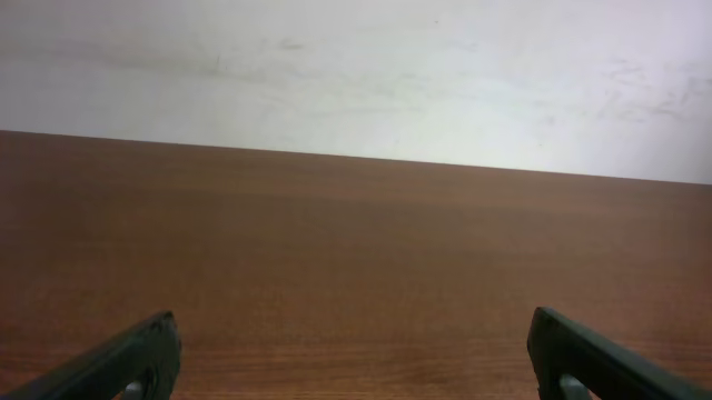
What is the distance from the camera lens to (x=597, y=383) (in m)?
0.07

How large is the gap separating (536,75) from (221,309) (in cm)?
57.7

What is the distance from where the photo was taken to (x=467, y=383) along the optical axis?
0.28 m

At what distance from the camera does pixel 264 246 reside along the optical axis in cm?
39.5

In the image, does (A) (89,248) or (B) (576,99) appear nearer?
(A) (89,248)

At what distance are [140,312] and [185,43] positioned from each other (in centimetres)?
39.7

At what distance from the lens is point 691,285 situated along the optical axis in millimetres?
427

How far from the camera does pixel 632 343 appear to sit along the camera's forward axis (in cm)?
33.6

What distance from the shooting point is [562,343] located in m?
0.08

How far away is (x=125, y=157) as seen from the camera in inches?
20.88

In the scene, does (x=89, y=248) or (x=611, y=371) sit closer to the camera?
(x=611, y=371)

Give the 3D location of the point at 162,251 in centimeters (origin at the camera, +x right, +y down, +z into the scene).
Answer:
(-20.0, 5.2, 36.9)

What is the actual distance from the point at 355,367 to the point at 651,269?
40.4cm

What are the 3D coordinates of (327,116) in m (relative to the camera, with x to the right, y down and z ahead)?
(-0.049, -0.138, 0.592)

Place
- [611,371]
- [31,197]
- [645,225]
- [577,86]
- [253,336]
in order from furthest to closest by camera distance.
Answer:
[577,86]
[645,225]
[31,197]
[253,336]
[611,371]

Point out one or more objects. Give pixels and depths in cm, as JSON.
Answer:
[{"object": "white wall", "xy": [356, 67], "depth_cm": 55.7}]

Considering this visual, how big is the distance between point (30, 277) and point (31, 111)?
0.38 metres

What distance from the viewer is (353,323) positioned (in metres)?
0.32
